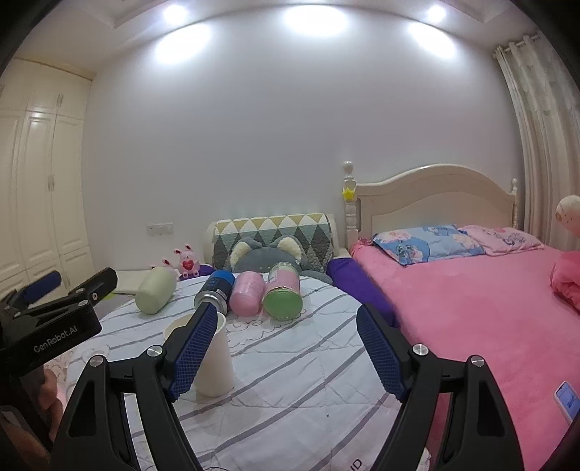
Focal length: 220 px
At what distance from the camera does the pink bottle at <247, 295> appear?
roughly 37.5 cm
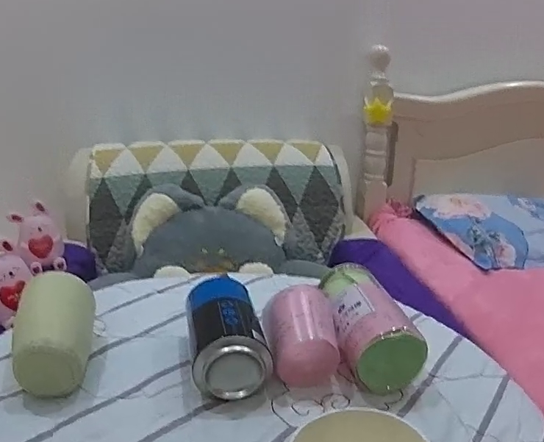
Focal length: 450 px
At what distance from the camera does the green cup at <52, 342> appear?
roughly 31.6 cm
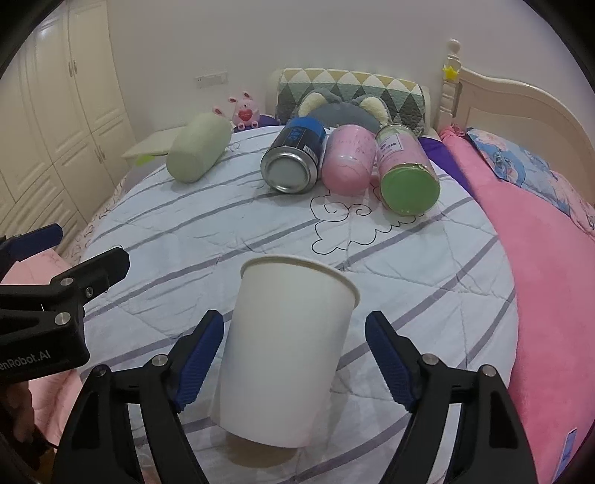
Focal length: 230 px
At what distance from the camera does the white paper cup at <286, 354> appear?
roughly 9.2 cm
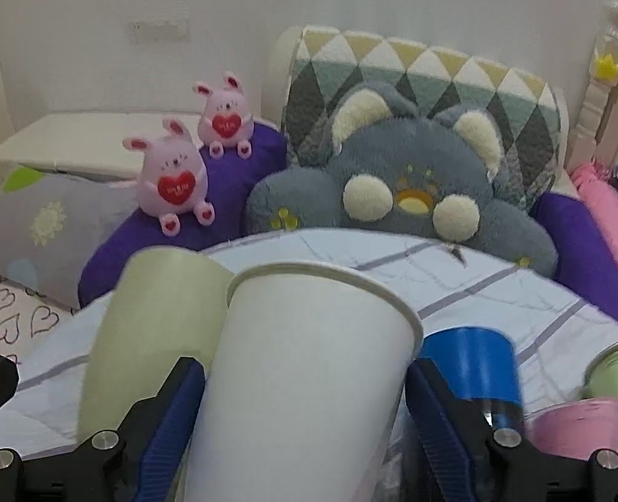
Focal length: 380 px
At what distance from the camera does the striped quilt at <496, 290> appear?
roughly 28.3 cm
